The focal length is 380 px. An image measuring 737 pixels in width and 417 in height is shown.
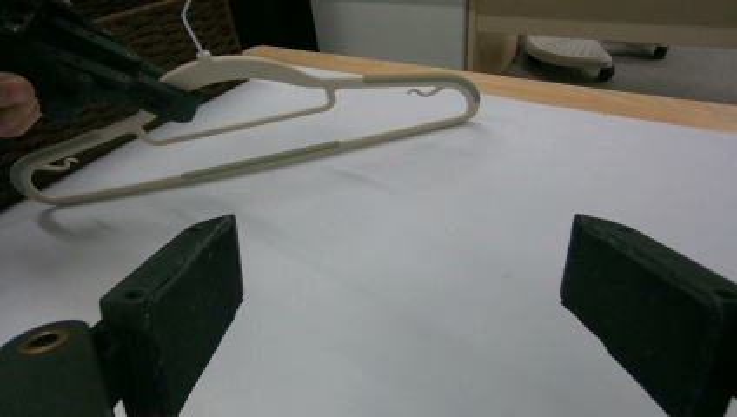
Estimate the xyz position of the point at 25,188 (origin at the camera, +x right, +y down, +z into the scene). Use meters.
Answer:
(-0.298, -0.017, 0.326)

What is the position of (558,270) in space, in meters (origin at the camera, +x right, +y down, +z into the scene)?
(0.115, 0.038, 0.227)

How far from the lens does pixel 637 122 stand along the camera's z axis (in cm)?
32.9

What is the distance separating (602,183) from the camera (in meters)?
0.278

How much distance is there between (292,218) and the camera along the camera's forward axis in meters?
0.295

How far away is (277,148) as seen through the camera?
377 mm

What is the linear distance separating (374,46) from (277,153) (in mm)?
1452

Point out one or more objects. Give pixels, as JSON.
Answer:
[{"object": "cream plastic hanger", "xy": [263, 122]}]

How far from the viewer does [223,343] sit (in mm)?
220

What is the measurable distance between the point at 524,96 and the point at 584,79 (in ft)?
4.971

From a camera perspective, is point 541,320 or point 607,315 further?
point 541,320

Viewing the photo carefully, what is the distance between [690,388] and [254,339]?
0.202 meters

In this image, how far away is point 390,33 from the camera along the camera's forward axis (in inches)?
61.94

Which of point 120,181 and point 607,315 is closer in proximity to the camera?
point 607,315

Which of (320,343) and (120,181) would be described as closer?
(320,343)

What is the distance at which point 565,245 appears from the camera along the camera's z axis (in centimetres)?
24.0

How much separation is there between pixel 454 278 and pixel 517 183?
10.5 centimetres

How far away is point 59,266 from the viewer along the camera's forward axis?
0.940 ft
